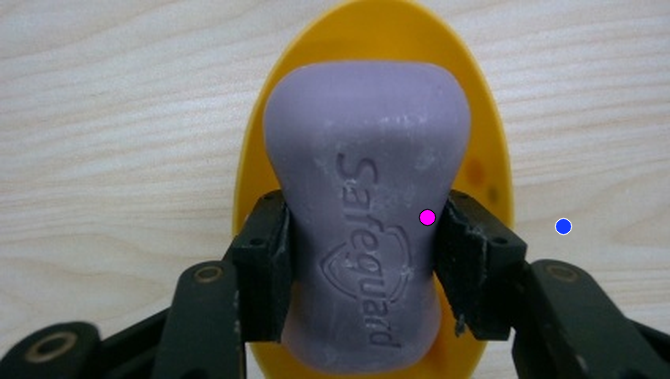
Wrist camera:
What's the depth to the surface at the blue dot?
15.1 cm
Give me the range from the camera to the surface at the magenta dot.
8.2 cm
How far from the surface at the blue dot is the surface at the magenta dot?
10.5 cm
